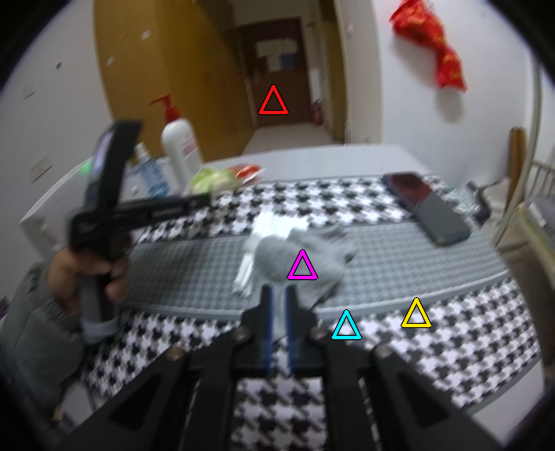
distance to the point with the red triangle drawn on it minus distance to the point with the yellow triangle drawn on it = 298.4 cm
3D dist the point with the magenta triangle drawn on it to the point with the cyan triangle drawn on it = 6.7 cm
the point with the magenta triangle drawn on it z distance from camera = 18.2 cm
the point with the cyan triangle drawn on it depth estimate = 16.7 cm
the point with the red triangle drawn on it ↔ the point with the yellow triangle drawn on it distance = 386.4 cm
